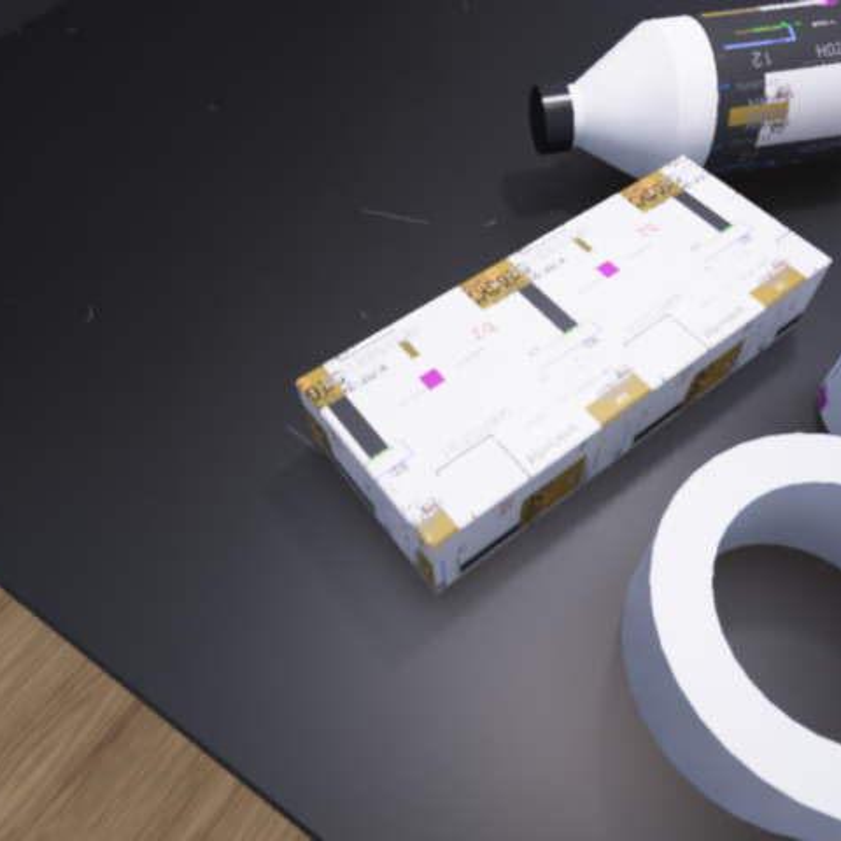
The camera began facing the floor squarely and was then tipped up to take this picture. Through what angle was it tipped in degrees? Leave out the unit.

33

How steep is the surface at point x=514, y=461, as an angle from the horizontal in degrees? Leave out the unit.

0

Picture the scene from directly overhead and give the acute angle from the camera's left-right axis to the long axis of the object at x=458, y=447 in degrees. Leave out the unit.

36

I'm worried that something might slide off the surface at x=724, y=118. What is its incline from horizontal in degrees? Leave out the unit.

68

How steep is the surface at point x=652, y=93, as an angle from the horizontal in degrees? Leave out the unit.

53

